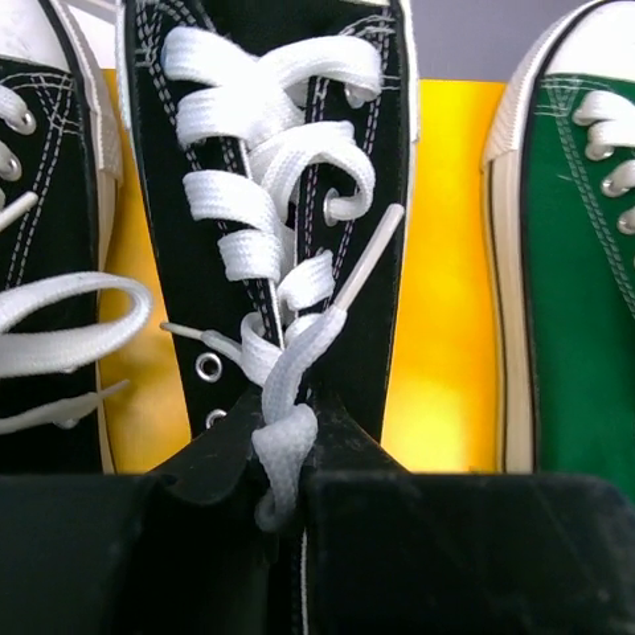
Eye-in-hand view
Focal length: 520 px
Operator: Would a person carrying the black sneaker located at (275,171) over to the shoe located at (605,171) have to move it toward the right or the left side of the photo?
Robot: right
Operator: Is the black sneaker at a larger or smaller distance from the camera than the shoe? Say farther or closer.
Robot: closer
